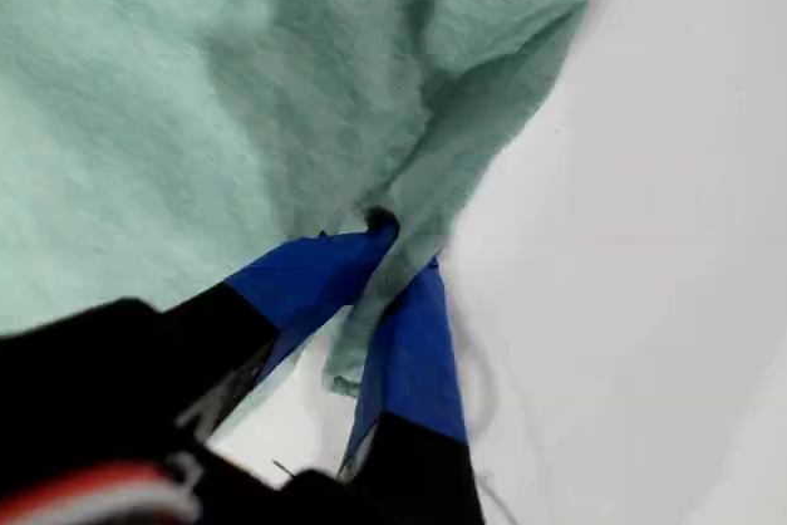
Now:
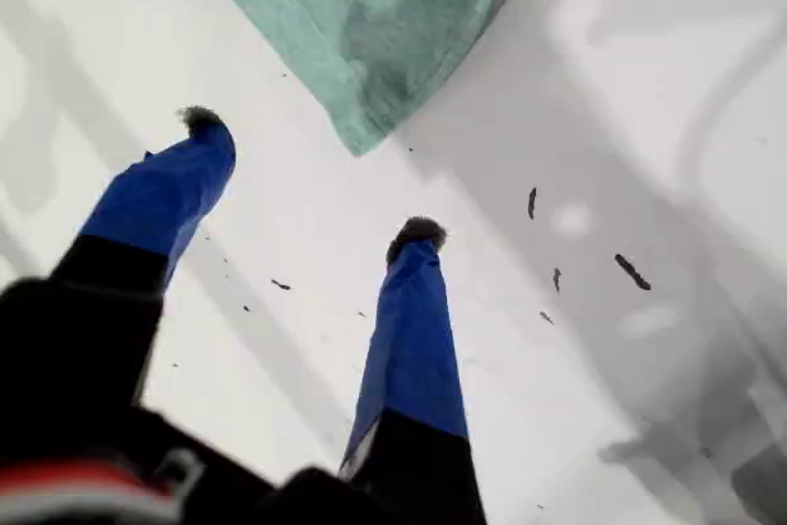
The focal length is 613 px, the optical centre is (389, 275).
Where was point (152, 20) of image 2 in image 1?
out of view
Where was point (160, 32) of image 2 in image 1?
out of view
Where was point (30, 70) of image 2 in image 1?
out of view
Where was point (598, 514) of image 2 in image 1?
out of view
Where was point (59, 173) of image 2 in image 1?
out of view
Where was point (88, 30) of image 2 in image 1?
out of view
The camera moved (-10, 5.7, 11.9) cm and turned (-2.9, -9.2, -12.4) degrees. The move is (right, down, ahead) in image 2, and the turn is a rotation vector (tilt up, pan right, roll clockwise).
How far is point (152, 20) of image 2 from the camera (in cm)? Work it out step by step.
Match in image 1: out of view, so can't triangulate
Depth ≈ 26.2 cm
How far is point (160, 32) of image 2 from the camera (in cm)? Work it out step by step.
Match in image 1: out of view, so can't triangulate
Depth ≈ 26.3 cm
